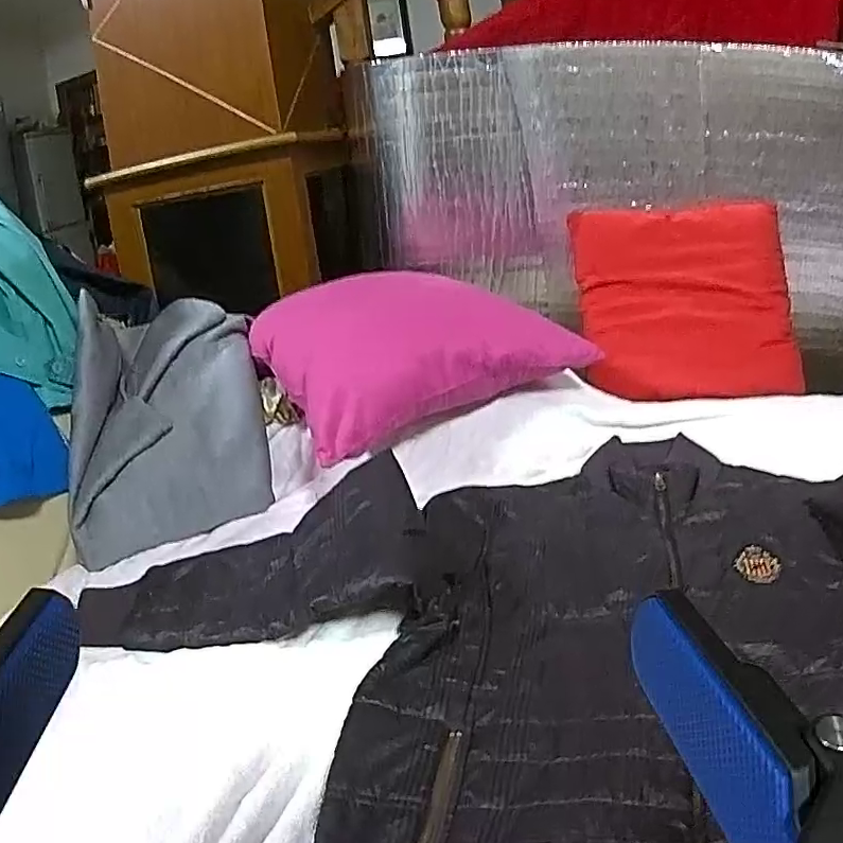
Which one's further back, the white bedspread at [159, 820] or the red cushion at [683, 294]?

the red cushion

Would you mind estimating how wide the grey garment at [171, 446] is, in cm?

~25.3 centimeters

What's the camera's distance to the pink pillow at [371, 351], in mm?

~775 millimeters

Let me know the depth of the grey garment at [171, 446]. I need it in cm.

~81.6 centimeters

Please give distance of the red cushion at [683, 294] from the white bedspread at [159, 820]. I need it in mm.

~1054 millimeters

